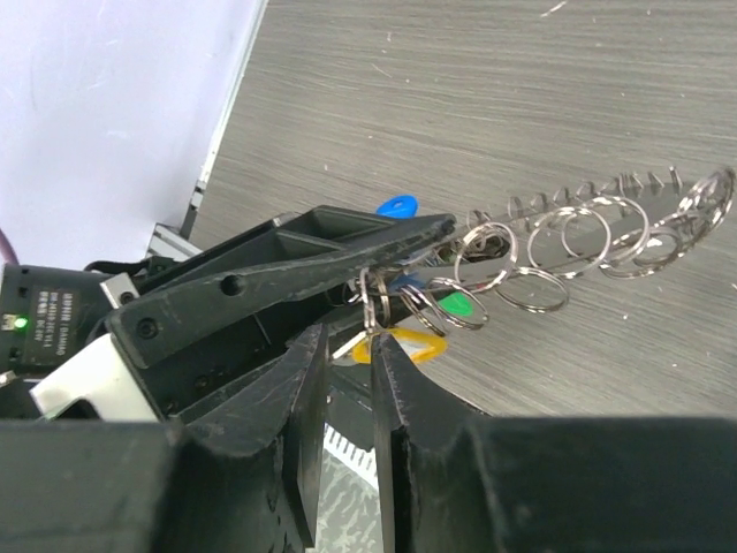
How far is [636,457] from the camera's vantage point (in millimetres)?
34

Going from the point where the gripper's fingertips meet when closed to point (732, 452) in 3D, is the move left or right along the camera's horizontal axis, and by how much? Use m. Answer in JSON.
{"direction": "right", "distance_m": 0.031}

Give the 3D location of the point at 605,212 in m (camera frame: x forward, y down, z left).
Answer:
(0.146, -0.019, -0.069)

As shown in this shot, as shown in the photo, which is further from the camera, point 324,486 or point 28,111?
point 28,111

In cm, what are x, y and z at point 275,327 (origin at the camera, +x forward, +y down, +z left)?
(20.1, 2.1, 3.8)

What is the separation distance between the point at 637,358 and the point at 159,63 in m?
0.712

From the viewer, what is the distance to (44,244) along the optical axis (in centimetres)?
68.9

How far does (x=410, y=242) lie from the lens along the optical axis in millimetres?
171

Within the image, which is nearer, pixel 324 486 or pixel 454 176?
pixel 454 176

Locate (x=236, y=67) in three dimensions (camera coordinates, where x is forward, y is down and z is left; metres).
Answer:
(0.742, -0.312, 0.197)

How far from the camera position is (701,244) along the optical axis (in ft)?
1.253

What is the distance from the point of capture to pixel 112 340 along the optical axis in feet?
0.599

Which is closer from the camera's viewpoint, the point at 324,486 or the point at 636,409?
the point at 636,409

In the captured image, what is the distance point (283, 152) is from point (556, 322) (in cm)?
40.8

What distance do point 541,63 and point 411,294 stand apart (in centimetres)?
39.2

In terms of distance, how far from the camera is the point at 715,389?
366mm

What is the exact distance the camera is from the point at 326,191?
0.607 metres

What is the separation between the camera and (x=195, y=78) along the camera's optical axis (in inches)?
30.01

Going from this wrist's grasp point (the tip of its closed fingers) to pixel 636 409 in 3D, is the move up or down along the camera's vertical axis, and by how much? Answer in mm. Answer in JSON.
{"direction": "down", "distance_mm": 85}

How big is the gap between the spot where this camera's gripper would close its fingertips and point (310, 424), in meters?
0.046

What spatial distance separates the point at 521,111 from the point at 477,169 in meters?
0.067

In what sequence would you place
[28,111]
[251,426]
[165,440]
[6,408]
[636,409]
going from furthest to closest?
[28,111], [636,409], [6,408], [251,426], [165,440]

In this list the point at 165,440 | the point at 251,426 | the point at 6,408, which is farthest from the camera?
the point at 6,408

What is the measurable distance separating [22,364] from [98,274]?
54mm

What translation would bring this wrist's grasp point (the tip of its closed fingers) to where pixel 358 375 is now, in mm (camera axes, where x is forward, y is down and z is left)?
(396, 88, 5)

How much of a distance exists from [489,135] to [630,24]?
0.145 metres

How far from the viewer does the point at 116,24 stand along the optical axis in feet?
2.148
